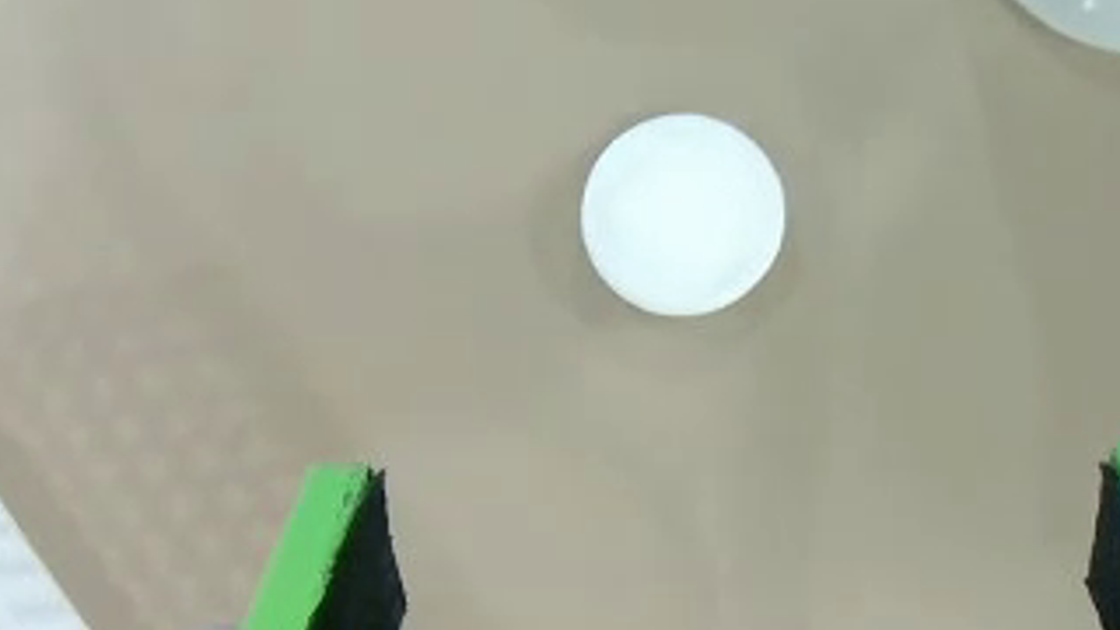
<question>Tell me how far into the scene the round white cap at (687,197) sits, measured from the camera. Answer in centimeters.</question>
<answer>Roughly 33.4cm from the viewpoint.</answer>
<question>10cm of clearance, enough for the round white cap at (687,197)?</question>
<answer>Yes</answer>
